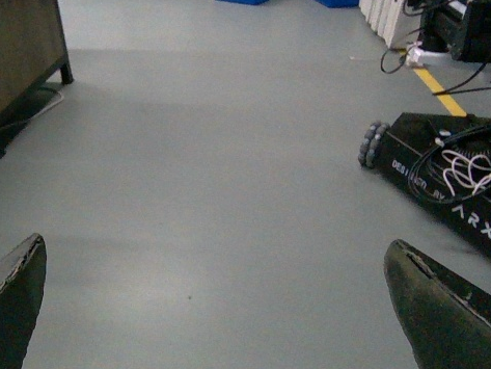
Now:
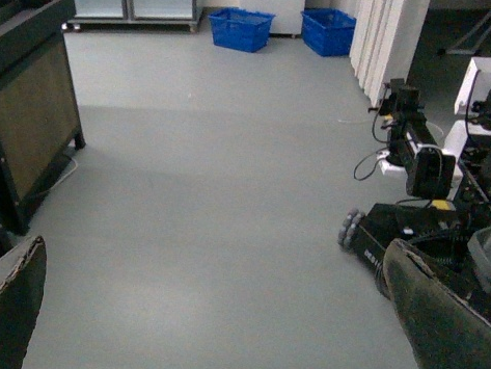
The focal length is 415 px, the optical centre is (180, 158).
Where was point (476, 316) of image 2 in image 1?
on the gripper
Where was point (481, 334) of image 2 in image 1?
on the gripper
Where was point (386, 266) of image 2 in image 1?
on the gripper
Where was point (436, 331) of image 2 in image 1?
on the gripper
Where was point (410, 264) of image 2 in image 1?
on the gripper
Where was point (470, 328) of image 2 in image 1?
on the gripper
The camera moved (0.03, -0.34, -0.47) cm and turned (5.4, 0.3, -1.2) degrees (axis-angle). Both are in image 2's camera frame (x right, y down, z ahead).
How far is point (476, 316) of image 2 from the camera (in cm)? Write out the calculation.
Match in image 1: it moves with the camera, so can't triangulate
Depth by eye ≈ 7.2 cm
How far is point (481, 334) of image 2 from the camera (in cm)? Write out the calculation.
Match in image 1: it moves with the camera, so can't triangulate
Depth by eye ≈ 7.2 cm
